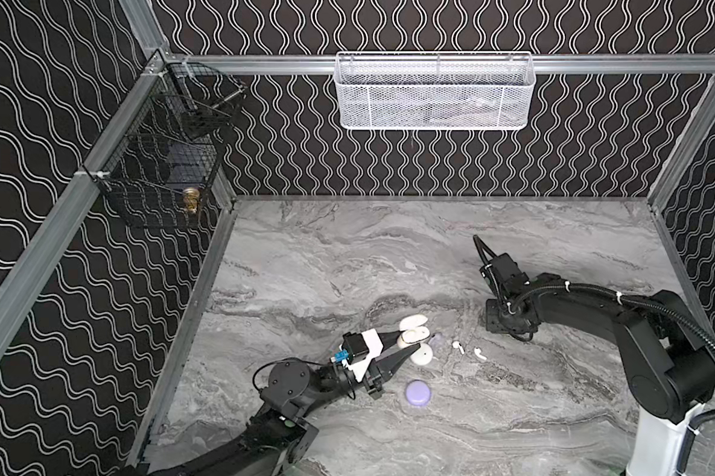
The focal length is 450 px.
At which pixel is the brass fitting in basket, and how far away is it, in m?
(190, 194), 0.833 m
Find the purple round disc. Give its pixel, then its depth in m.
(417, 392), 0.886 m
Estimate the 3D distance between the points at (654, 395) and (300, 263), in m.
0.81
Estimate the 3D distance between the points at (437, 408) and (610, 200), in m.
0.76
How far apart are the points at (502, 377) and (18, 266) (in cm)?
81.2
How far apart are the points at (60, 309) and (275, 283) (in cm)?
42.7
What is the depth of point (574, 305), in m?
0.63
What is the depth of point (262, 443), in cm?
58.9
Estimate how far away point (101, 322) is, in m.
0.79
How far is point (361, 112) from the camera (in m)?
0.90
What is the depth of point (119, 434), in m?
0.83
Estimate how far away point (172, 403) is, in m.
0.90
